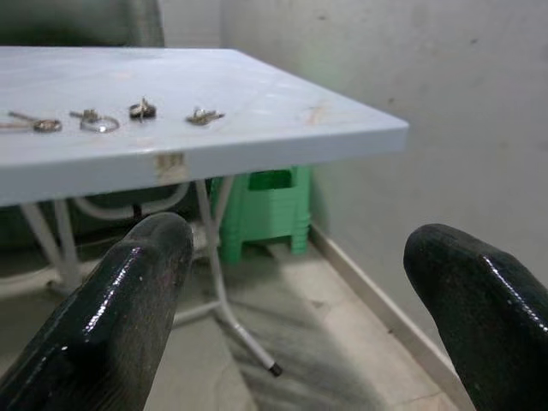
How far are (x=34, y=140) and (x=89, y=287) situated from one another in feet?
1.272

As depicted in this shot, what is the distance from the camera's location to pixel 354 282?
47.47 inches

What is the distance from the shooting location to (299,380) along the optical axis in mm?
915

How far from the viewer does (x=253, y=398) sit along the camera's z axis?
0.863m

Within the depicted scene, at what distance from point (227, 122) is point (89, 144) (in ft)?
0.576

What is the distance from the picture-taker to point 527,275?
6.9 cm

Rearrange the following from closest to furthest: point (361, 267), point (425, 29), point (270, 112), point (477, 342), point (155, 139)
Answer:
1. point (477, 342)
2. point (155, 139)
3. point (270, 112)
4. point (425, 29)
5. point (361, 267)

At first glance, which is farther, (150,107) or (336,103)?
(336,103)

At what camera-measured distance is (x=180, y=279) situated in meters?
0.095

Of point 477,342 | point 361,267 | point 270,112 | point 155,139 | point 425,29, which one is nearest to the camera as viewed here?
point 477,342

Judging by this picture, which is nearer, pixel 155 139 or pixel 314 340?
pixel 155 139

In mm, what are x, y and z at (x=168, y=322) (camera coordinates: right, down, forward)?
(-28, 30, 87)

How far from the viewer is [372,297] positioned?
1.133 metres

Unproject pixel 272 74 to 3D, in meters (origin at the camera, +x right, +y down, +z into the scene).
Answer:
(-0.013, -0.300, 0.791)

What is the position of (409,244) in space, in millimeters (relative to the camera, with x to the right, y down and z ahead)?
(38, 11, 100)

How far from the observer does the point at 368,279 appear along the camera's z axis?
3.820 feet

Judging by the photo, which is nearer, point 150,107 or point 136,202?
point 150,107

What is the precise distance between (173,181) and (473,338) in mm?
355

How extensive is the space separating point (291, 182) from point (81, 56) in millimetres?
703

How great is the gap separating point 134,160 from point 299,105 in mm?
308

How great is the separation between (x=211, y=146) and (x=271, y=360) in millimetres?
713

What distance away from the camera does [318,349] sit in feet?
3.270

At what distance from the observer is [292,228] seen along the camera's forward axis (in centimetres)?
128.0
